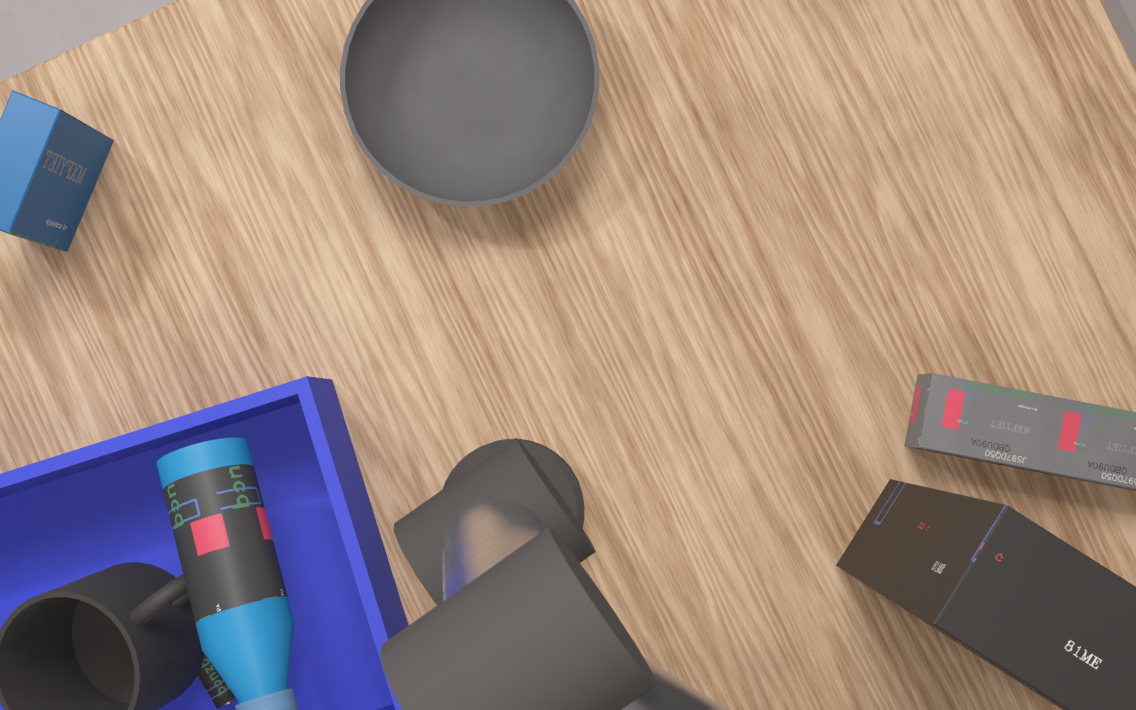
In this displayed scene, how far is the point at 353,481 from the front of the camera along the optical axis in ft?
2.525

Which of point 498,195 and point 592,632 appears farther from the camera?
point 498,195

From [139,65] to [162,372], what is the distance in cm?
18.5

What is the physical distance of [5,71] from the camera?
1.722 metres

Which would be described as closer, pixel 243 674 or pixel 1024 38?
pixel 243 674

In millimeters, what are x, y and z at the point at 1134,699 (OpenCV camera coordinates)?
(240, 146, 576)

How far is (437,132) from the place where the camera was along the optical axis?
2.646ft

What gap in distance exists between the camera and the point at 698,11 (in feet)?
2.665

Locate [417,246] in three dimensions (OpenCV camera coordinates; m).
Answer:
(-0.090, -0.065, 0.808)

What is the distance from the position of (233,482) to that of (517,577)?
0.312 metres

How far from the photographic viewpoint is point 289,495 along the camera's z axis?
80.0 centimetres

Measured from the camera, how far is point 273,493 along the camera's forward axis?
31.50 inches

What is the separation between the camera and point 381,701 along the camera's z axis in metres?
0.794

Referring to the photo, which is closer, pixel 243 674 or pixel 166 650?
pixel 243 674

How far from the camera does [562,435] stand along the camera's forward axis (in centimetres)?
80.3

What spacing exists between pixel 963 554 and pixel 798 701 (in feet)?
0.769

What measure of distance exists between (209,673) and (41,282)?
0.252 m
